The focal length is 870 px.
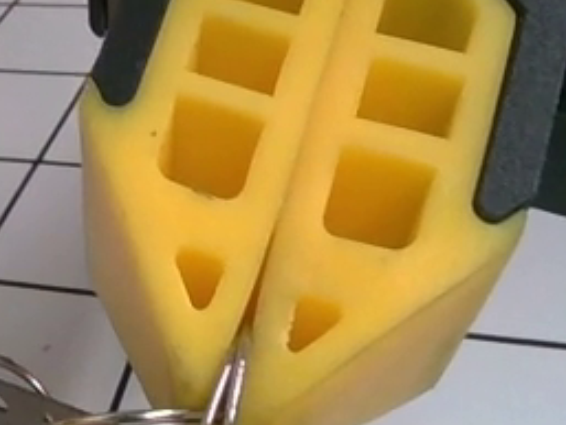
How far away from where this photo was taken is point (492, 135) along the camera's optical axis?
99 millimetres

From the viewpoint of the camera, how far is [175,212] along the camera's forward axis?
93 millimetres

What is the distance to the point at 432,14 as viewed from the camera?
4.26 inches

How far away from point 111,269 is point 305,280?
24mm

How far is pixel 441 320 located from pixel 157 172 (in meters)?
0.04

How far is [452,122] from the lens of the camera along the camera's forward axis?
0.10 meters

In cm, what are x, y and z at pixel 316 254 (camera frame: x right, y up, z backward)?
(0.3, -0.4, -9.3)

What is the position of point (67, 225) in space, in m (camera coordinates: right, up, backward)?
(-0.117, -0.007, -0.461)

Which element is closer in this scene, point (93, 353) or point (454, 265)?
point (454, 265)

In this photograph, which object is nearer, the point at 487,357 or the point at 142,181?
the point at 142,181

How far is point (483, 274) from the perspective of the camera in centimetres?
9.6

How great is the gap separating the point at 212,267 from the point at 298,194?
1.2 cm

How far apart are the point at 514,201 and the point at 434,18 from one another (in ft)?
0.09

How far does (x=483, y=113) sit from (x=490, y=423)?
0.29m

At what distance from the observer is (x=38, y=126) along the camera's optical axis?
53.5 cm

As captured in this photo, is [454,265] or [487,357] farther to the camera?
[487,357]

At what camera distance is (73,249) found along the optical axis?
44.6cm

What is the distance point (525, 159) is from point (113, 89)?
4.6 centimetres

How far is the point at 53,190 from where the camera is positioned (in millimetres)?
485

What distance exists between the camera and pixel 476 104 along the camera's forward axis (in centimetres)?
9.9

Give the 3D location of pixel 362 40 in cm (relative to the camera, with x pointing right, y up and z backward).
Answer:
(0.9, 2.0, -10.1)
